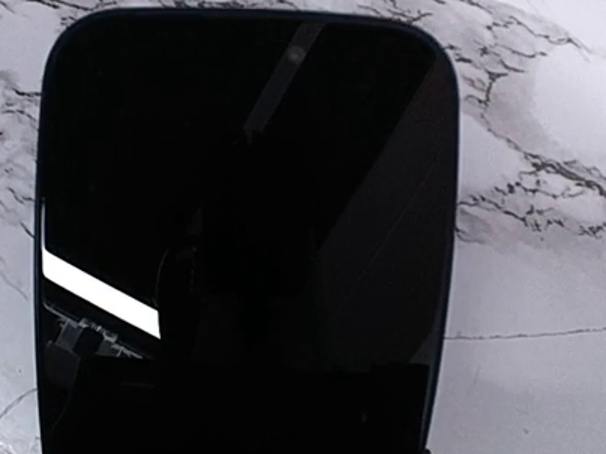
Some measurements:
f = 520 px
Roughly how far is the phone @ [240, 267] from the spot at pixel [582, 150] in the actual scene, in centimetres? 12.4 centimetres
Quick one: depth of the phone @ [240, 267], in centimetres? 8.0 centimetres
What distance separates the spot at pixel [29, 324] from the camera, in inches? 4.6 inches
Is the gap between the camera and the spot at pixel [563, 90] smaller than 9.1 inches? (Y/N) Y
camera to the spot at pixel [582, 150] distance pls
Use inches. 5.8 inches
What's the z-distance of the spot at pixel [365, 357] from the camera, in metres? 0.083 metres
